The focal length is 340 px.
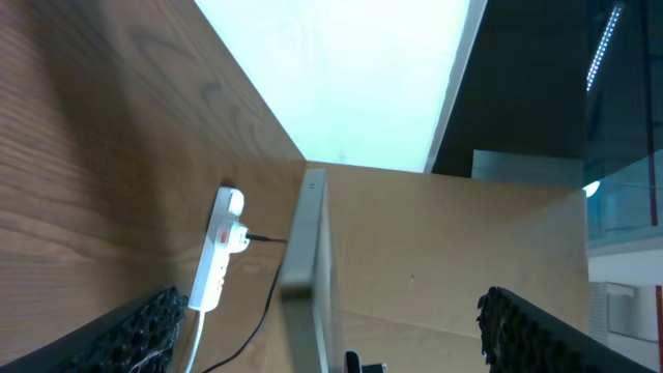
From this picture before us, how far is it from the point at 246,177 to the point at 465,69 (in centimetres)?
45.7

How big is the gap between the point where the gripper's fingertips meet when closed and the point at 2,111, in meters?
0.32

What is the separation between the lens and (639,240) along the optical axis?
5.064 ft

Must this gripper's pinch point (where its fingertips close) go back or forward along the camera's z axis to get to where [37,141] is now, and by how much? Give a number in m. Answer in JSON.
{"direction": "forward", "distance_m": 0.190}

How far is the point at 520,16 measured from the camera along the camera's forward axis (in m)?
0.46

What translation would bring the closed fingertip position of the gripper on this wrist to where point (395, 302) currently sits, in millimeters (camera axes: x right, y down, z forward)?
(157, 261, 763)

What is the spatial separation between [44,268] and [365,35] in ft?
1.46

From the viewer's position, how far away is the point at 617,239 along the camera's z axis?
1.71 meters

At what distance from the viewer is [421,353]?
2.656 feet

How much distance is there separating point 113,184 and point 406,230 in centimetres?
70.2

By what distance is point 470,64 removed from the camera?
1.867ft

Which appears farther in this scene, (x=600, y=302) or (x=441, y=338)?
(x=600, y=302)

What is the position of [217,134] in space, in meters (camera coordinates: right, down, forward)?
(-0.194, -0.087, 0.555)

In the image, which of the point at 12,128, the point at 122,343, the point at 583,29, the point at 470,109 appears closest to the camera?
the point at 122,343

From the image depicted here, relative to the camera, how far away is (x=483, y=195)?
2.895ft

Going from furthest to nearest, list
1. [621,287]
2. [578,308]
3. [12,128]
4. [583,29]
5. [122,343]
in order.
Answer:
[621,287] > [578,308] > [583,29] > [12,128] > [122,343]

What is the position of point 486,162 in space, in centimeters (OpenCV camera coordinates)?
(41.1, -6.6, 90.6)

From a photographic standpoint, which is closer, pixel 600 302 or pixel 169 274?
pixel 169 274

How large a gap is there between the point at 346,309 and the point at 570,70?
0.70 metres

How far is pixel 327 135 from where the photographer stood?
2.739 feet

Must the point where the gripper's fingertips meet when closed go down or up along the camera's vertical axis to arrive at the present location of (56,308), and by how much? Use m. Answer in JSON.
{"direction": "down", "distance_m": 0.084}

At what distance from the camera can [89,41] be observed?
1.041 ft

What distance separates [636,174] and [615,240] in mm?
1077

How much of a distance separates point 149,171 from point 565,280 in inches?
34.95

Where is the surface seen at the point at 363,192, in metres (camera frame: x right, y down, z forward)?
(0.083, 0.016, 0.965)

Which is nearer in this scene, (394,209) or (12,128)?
(12,128)

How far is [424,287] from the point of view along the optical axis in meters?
0.85
